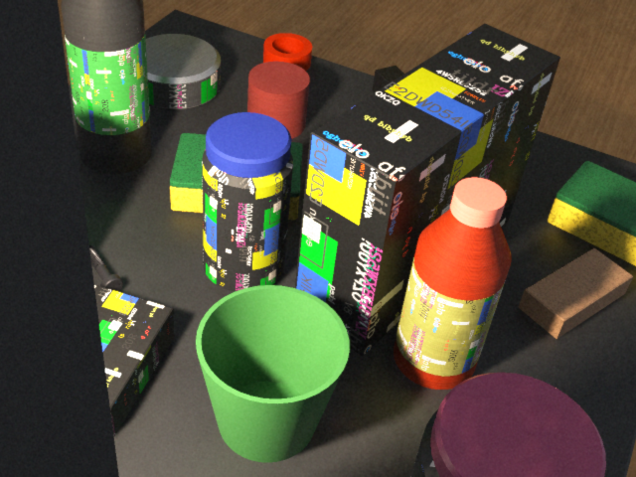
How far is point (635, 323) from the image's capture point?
0.633 metres

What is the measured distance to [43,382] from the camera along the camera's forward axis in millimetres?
293

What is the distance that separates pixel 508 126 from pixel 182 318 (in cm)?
26.2

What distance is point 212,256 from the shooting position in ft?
1.972

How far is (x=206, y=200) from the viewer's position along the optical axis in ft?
1.884

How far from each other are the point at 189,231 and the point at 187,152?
67 millimetres

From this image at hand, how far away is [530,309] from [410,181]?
182 mm

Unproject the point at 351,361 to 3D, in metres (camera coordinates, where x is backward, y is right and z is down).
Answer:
(-0.583, 0.023, 0.084)

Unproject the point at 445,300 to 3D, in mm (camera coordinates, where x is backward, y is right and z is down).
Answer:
(-516, 77, 37)

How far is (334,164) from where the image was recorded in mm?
508

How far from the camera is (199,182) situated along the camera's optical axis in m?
0.660

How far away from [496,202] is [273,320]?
0.506 feet

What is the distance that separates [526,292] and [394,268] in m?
0.126

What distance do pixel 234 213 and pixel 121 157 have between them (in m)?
0.178

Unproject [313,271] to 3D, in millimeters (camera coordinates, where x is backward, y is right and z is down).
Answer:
(-574, -3, 22)

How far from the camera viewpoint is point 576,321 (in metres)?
0.619

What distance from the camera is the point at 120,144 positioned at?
0.688 metres

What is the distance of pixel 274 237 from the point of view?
58.8 centimetres
